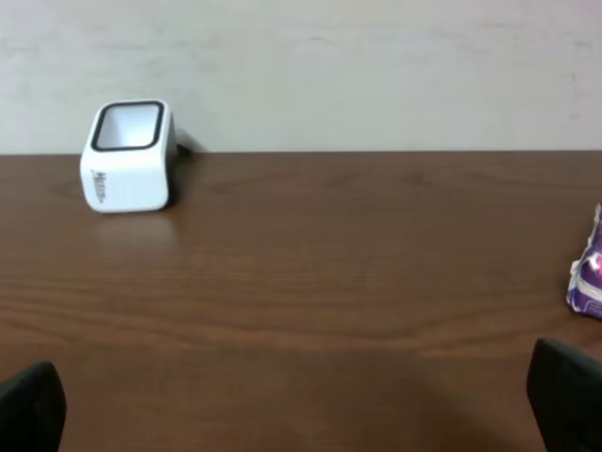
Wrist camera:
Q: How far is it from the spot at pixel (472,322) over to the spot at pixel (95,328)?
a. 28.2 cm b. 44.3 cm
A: a. 28.2 cm
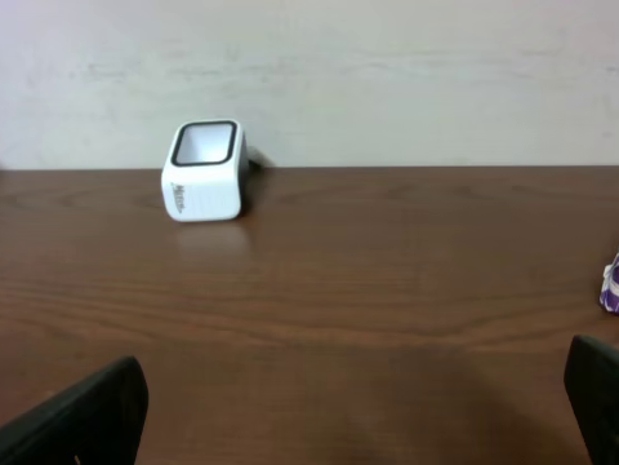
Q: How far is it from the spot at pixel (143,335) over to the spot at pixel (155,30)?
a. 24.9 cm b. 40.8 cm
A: b. 40.8 cm
